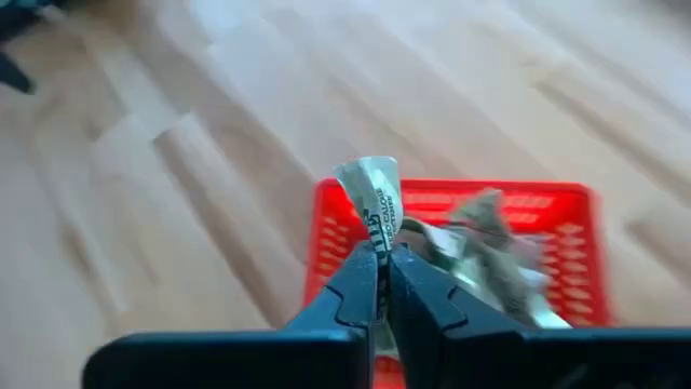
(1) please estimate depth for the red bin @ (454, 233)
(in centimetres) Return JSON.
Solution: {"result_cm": 20.0}
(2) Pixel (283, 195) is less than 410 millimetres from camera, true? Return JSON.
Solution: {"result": true}
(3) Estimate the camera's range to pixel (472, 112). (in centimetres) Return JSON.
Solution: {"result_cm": 26.6}
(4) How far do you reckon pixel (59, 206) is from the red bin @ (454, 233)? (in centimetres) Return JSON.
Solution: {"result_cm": 31.7}
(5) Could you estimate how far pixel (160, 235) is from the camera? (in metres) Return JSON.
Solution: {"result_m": 0.272}
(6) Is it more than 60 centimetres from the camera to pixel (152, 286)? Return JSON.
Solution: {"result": false}
